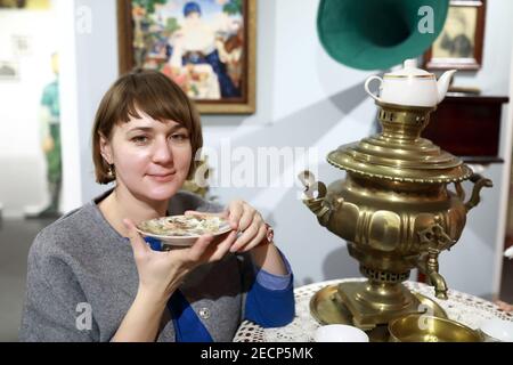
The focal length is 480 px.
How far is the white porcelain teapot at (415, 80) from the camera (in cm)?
82.3
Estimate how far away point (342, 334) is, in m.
0.792
